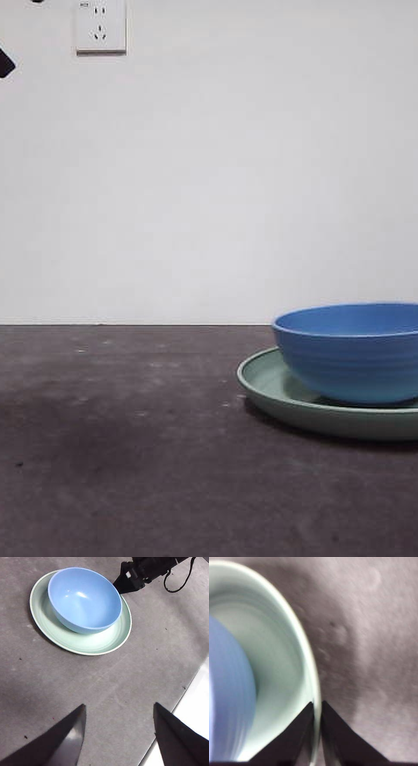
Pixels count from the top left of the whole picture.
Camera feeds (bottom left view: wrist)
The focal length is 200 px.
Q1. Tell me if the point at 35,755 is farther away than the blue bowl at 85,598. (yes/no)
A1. No.

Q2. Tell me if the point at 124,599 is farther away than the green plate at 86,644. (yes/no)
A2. Yes.

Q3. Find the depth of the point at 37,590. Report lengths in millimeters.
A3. The camera is 387 millimeters from the point at 37,590.

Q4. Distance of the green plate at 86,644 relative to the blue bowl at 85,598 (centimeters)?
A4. Looks like 12.3 centimeters.

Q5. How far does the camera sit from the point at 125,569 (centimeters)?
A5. Roughly 42.1 centimeters.

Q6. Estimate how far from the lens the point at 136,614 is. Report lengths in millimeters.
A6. 490 millimeters from the camera.

